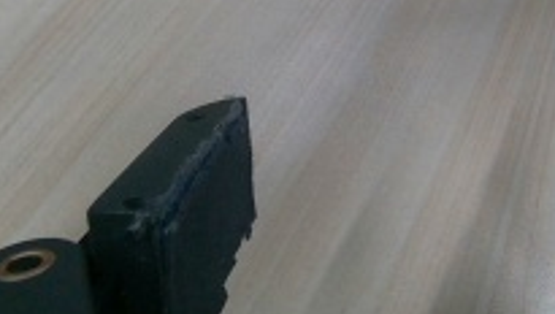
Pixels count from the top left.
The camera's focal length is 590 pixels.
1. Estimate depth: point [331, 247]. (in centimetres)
14.0 centimetres.
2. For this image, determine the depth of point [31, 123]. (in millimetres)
165 millimetres.
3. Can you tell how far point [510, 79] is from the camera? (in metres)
0.156 metres.
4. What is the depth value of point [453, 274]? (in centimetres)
13.4 centimetres.
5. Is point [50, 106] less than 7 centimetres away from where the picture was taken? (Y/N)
N.
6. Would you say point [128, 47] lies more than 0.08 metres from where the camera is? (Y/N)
Y.
